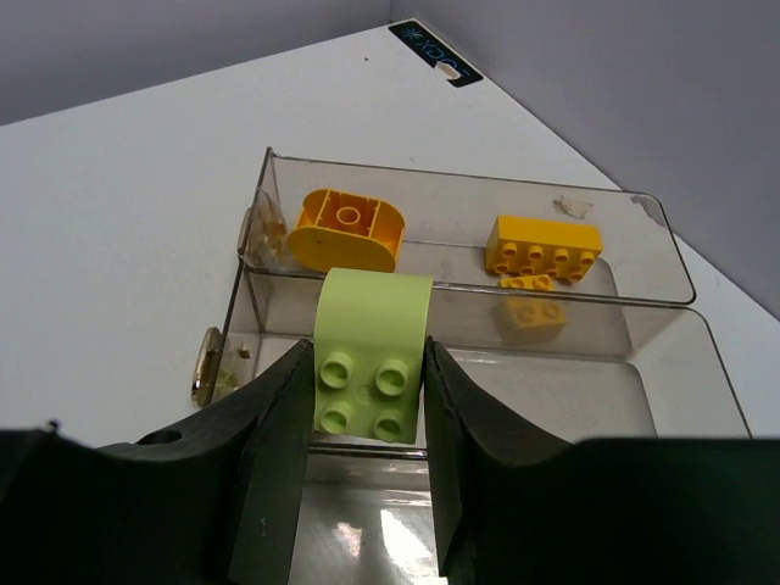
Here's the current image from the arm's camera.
<question>How much do the fingers need to go left or right to get in line with the orange-yellow face brick at x=527, y=246?</question>
<answer>0.088 metres right</answer>
<question>How much more forward travel do the fingers need to be level with the orange-yellow face brick at x=527, y=246?</question>
<answer>roughly 0.125 metres</answer>
<question>What is the fingertip distance to the lime green lego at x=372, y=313?</question>
<answer>roughly 0.021 metres</answer>
